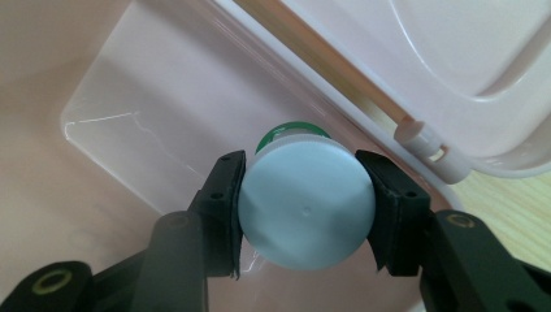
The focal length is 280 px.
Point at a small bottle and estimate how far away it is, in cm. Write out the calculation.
Location: (307, 195)
Endpoints: (246, 171), (368, 229)
Size in the image = √((368 − 246)² + (229 − 171)²) = 135 px
Physical size ≈ 4.0 cm
Distance from the camera = focal length × physical size / size in the image = 280 × 4.0 / 135 = 8.3 cm
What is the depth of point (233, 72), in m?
0.205
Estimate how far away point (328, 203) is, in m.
0.082
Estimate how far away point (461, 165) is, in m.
0.080
